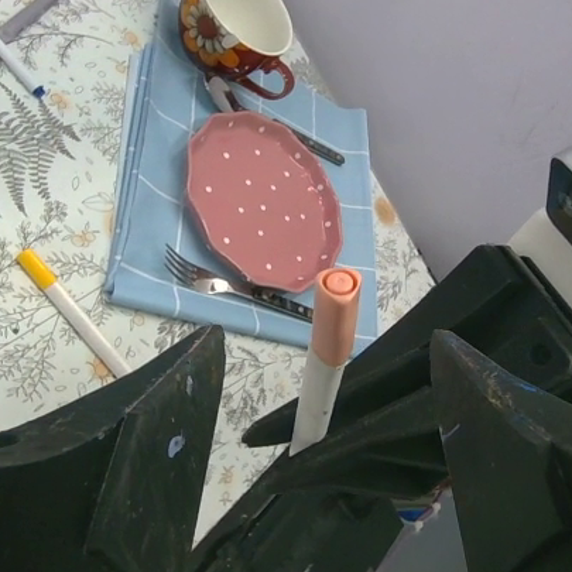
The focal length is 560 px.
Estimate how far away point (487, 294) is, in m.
0.213
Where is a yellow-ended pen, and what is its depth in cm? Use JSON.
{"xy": [38, 271], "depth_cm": 39.1}
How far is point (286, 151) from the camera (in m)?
0.616
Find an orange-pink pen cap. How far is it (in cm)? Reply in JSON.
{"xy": [336, 290], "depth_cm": 14.7}
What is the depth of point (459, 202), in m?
0.749
